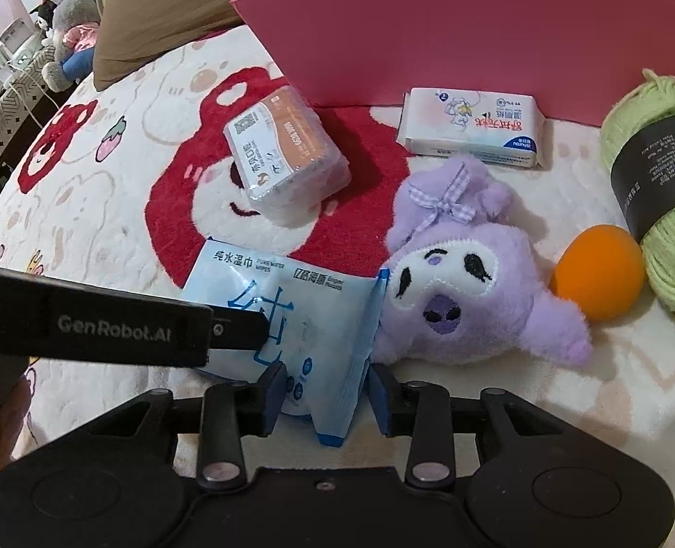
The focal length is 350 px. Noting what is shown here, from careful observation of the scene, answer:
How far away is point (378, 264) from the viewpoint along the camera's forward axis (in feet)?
0.589

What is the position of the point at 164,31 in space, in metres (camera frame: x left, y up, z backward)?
(0.245, 0.357, -0.382)

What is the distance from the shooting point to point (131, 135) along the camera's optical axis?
0.351 meters

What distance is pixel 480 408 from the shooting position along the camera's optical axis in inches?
3.38

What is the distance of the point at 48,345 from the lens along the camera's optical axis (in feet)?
0.208

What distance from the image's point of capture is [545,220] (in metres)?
0.157

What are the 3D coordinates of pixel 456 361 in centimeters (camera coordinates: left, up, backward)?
(-4.7, -3.4, -13.3)

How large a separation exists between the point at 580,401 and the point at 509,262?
0.069 metres

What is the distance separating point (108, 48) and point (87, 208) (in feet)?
1.158

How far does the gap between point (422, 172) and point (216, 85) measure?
266mm

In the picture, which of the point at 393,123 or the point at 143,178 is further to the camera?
the point at 143,178

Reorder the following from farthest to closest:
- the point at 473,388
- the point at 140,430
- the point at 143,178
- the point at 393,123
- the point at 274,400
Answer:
the point at 143,178, the point at 393,123, the point at 473,388, the point at 274,400, the point at 140,430

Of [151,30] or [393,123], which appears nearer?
[393,123]

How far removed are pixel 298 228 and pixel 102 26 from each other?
0.613 m

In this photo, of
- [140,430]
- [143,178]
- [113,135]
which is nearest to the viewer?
[140,430]

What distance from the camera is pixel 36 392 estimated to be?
0.213 m

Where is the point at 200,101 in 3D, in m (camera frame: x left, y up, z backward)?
(0.137, 0.177, -0.313)

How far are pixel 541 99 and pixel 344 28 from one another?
4.72 inches

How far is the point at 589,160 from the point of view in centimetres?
15.9

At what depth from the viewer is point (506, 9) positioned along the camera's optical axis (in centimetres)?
11.9

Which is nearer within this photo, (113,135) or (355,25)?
(355,25)

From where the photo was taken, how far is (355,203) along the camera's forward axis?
19.9 cm

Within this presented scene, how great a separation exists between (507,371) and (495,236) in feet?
0.185
